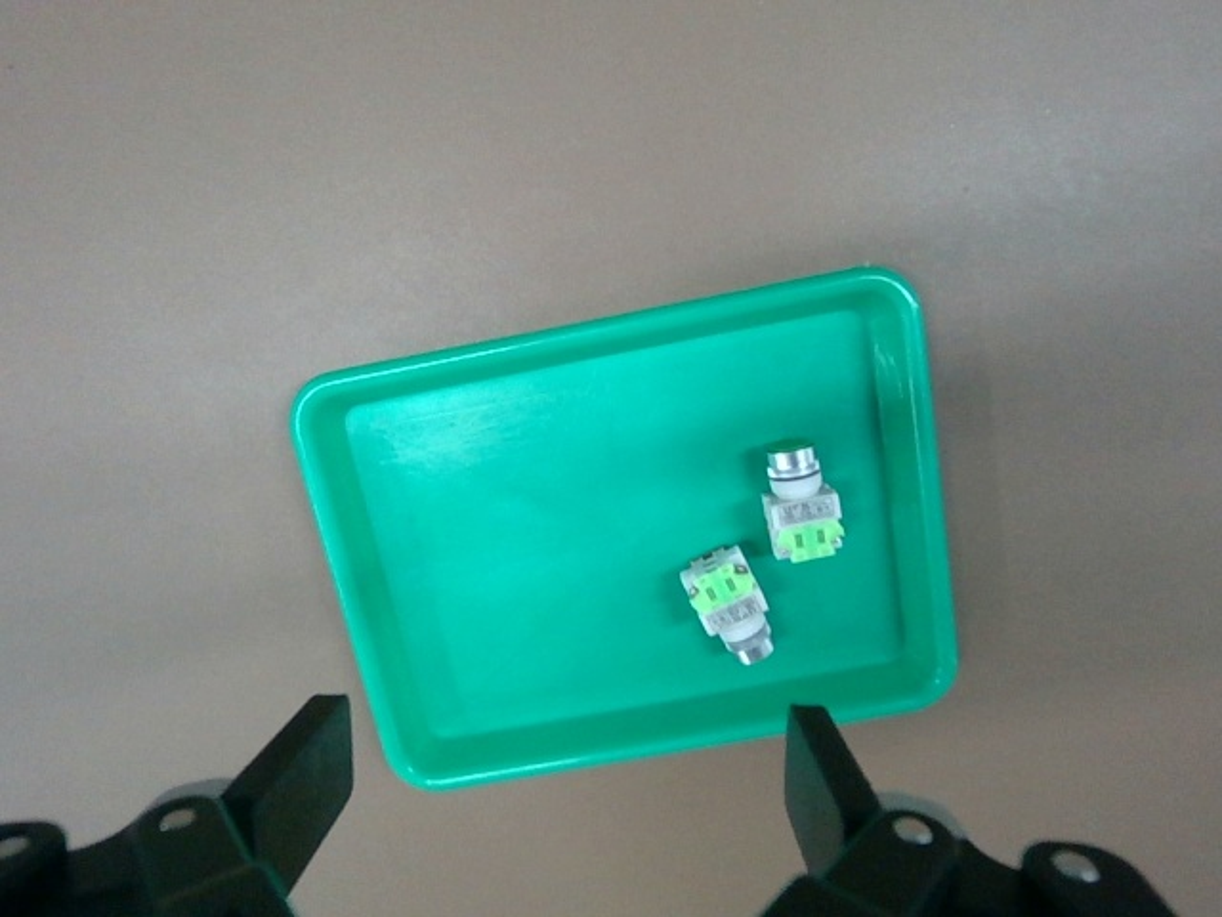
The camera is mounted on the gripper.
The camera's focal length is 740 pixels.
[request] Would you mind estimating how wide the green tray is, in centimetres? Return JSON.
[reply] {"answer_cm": 34}
